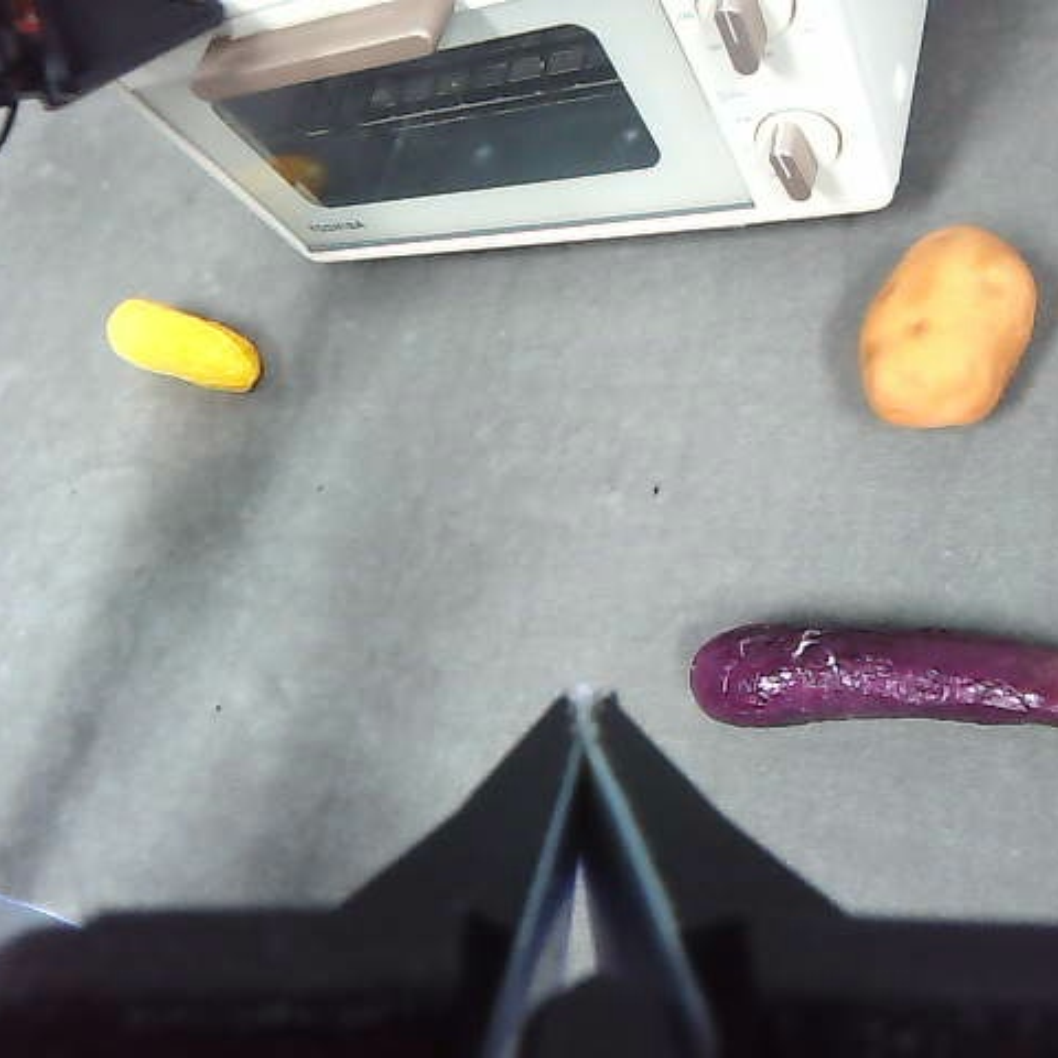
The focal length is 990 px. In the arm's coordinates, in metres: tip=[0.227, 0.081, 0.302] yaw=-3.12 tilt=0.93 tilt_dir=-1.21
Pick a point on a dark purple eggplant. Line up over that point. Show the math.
Dark purple eggplant: at (759, 673)
Where the gripper would land: (901, 941)
Error right in the image ~ -0.036 m
Error up in the image ~ 0.094 m
Image right, in the arm's axes = (cos(yaw), sin(yaw)) = (cos(-3.12), sin(-3.12)) = (-1.000, -0.022)
Image up, in the arm's axes = (-sin(yaw), cos(yaw)) = (0.022, -1.000)
Move = error right * image right + error up * image up = -0.036 * (-1.000, -0.022) + 0.094 * (0.022, -1.000) = (0.038, -0.093) m
New position = tip + move = (0.227, 0.081) + (0.038, -0.093) = (0.265, -0.012) m
Distance to move = sqrt(0.038**2 + (-0.093)**2) = 0.100 m
Lined up before the move (within 0.02 m)? 0.100 >= 0.02, so no
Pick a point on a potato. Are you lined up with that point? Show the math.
Potato: at (951, 320)
Where the gripper would land: (901, 941)
Error right in the image ~ 0.058 m
Error up in the image ~ 0.222 m
Image right, in the arm's axes = (cos(yaw), sin(yaw)) = (cos(-3.12), sin(-3.12)) = (-1.000, -0.022)
Image up, in the arm's axes = (-sin(yaw), cos(yaw)) = (0.022, -1.000)
Move = error right * image right + error up * image up = 0.058 * (-1.000, -0.022) + 0.222 * (0.022, -1.000) = (-0.053, -0.223) m
New position = tip + move = (0.227, 0.081) + (-0.053, -0.223) = (0.174, -0.142) m
Distance to move = sqrt((-0.053)**2 + (-0.223)**2) = 0.229 m
Lined up (within 0.02 m)? 0.229 >= 0.02, so no
